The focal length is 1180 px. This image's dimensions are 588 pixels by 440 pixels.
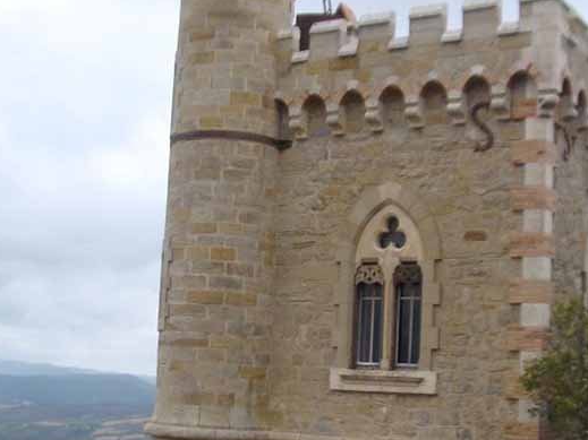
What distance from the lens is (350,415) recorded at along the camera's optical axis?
52.5 feet

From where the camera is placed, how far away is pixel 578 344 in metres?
14.6

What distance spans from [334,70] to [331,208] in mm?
1985

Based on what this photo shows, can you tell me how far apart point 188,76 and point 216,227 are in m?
2.37

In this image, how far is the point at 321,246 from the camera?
16.7 m

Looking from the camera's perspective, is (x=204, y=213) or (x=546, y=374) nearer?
(x=546, y=374)

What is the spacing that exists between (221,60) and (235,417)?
516 cm

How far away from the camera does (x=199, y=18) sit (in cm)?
1742

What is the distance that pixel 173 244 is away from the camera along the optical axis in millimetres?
17000

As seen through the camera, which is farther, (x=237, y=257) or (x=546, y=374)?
(x=237, y=257)

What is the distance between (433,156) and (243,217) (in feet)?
9.54

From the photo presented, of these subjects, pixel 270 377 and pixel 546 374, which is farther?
pixel 270 377

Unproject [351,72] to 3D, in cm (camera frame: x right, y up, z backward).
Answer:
(82, 209, -1665)

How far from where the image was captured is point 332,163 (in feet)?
55.2

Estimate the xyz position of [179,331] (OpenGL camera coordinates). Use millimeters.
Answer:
(-1619, -1587, -16658)

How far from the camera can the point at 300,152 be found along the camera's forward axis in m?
17.2

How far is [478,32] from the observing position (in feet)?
51.2

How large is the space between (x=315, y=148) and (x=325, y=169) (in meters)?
0.38

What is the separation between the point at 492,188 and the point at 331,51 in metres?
3.27

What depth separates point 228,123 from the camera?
17.0m

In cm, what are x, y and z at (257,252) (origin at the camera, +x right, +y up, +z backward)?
(-52, -47, -1687)
